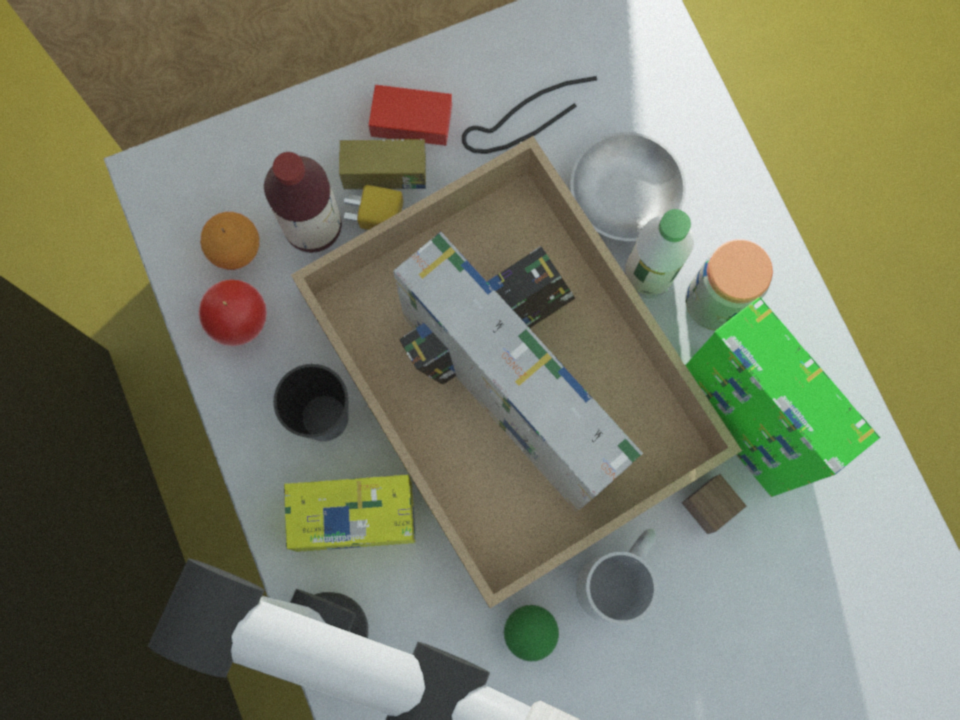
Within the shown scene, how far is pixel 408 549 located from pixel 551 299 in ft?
1.000

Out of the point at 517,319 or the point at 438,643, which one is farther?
the point at 438,643

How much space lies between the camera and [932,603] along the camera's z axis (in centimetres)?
118.1

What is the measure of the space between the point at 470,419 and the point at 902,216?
1.127 meters

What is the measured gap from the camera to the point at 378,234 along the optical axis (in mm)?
1183

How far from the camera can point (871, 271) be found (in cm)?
196.2

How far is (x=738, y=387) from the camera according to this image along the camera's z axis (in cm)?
106.1

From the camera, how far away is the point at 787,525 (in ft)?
3.927

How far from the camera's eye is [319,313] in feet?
3.821

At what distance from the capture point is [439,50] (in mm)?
1310

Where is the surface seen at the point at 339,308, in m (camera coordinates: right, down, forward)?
(-0.156, -0.057, 1.240)

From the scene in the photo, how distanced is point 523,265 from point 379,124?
267mm

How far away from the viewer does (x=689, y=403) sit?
118.2 centimetres

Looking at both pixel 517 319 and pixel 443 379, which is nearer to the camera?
pixel 517 319

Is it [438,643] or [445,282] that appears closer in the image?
[445,282]

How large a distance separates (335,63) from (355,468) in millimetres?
627

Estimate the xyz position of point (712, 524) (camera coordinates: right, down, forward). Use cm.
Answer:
(24.0, 17.0, 115.4)
